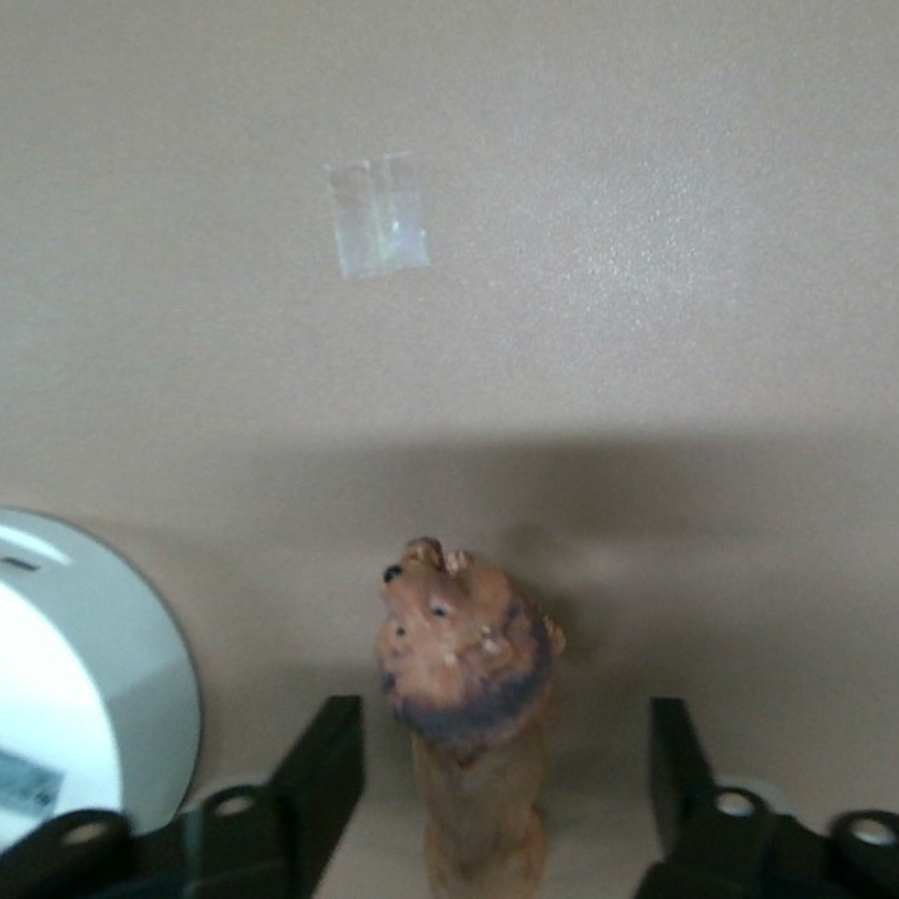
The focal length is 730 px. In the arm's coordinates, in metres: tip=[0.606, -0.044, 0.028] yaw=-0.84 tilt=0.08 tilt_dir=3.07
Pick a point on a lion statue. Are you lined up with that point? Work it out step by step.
Lion statue: pixel (467, 722)
Spot straight below the gripper: (505, 732)
Error right in the image ≈ -0.003 m
Error up in the image ≈ 0.019 m
Image right, in the arm's axes = (cos(yaw), sin(yaw)) = (cos(-0.84), sin(-0.84)) = (0.667, -0.745)
Image up, in the arm's axes = (-sin(yaw), cos(yaw)) = (0.745, 0.667)
Move = error right * image right + error up * image up = -0.003 * (0.667, -0.745) + 0.019 * (0.745, 0.667) = (0.012, 0.015) m
Goal = tip + move = (0.606, -0.044) + (0.012, 0.015) = (0.618, -0.029) m
Length of the move = sqrt(0.012^2 + 0.015^2) = 0.019 m
Lined up (within 0.02 m)? 0.019 < 0.02, so yes
